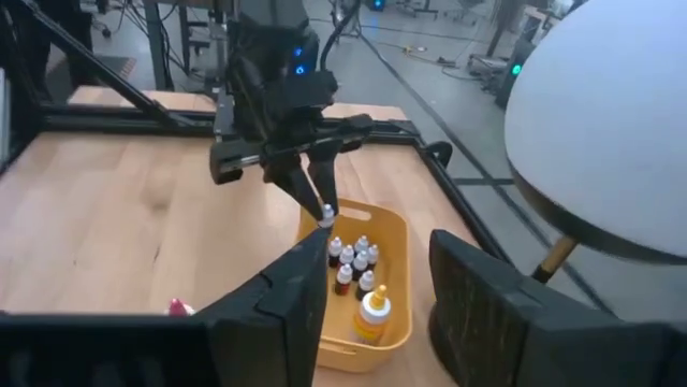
To avoid the white-capped bottle @ 337,245, the gripper should sidestep right.
Going from the yellow tray @ 363,219 to the white-capped bottle @ 337,245 in camera left/right, up/down and forward/back terms: 1 inch to the left, 1 inch down and 2 inches back.
